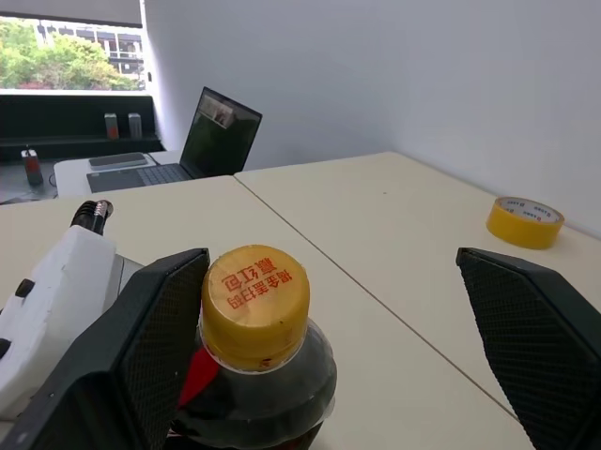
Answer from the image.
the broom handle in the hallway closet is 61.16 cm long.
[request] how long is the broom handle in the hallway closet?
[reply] the broom handle is 61.16 cm long.
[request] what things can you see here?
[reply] bottle, laptop, roll of tape, table, gripper fingers, window
[request] depth check: the point at (247, 429) vs the point at (538, 218), which is farther
[reply] the point at (538, 218)
[request] How far is the point at (578, 305) from where the picture was taken?
[reply] Its depth is about 6.7 centimeters.
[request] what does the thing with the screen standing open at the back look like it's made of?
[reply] it looks like dark plastic or metal with a glossy screen.
[request] From this vantage point, how far off is the bottle at (254, 394)?
[reply] Roughly 10.5 centimeters.
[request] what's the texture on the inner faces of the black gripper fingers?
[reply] fine parallel ridges
